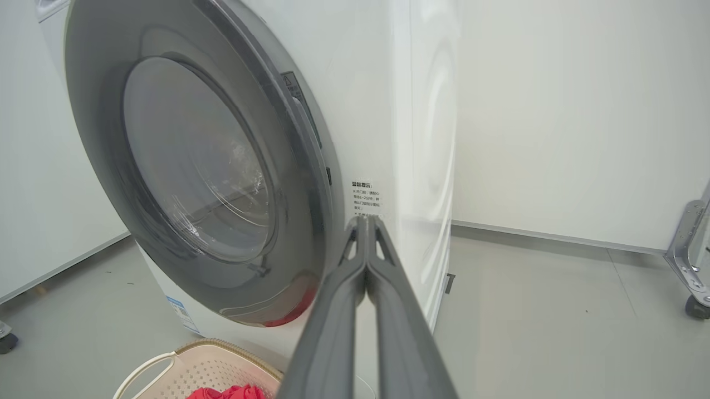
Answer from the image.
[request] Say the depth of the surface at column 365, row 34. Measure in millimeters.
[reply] 240 mm
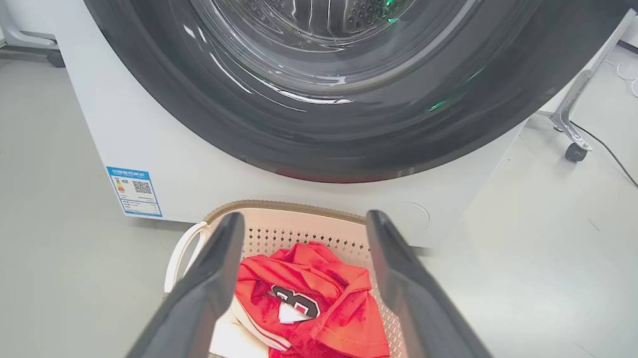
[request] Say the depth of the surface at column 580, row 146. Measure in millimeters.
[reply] 922 mm
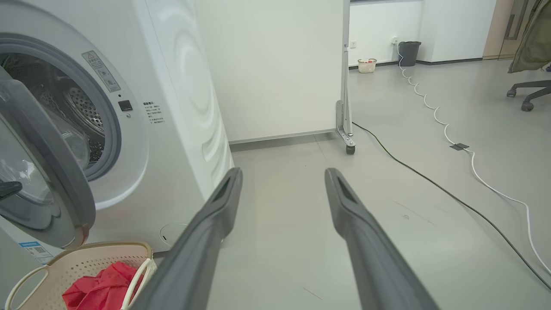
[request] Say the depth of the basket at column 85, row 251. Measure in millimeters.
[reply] 537 mm
